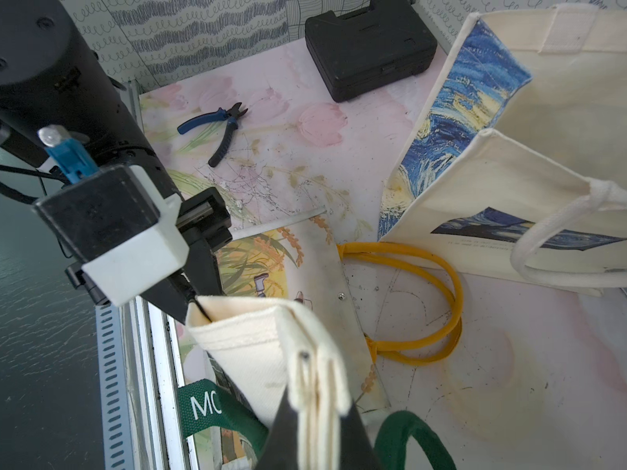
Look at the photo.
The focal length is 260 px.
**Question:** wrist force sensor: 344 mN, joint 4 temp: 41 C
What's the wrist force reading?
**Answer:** The wrist force sensor reads 344 mN.

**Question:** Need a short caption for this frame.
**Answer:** A robot workspace with tote bags and tools on a floral-patterned table.

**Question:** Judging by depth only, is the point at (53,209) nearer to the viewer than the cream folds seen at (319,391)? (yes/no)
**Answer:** no

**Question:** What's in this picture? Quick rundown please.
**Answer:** A wrist-camera view of a pink floral surface with printed fabric bags, blue-handled pliers, a black case and a black-and-white robot arm at the left.

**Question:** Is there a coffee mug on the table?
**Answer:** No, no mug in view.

